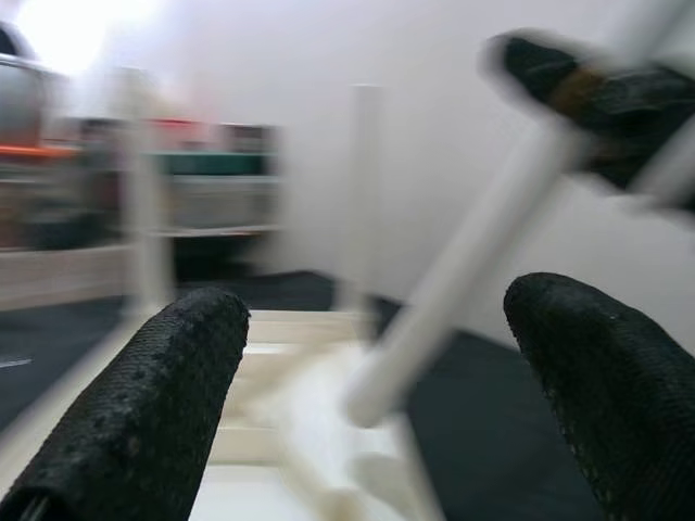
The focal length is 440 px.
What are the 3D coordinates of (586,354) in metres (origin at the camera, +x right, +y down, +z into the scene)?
(0.039, 0.016, 0.073)

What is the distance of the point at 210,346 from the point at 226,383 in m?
0.012

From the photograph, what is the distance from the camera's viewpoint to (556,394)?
82 millimetres

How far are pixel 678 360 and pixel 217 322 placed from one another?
0.075m

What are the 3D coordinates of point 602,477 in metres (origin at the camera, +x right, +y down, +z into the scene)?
(0.039, 0.034, 0.068)

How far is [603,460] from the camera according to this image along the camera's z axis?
68 mm

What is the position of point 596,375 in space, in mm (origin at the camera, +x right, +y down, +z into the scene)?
(39, 18, 71)

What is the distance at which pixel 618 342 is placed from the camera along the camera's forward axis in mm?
68

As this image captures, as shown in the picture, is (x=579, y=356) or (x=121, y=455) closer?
(x=121, y=455)

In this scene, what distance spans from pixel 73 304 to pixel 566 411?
0.899m

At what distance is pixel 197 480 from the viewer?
71 mm

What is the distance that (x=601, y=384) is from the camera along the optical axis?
0.069 m

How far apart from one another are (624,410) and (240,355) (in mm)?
74

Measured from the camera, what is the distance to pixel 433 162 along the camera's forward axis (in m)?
0.792

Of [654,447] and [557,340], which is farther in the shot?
[557,340]

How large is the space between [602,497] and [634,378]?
21 mm

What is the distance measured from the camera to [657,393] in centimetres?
6.0

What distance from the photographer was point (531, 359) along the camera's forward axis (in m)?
0.092

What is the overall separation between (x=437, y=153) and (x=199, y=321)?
75.9 centimetres

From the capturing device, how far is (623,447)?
0.064m
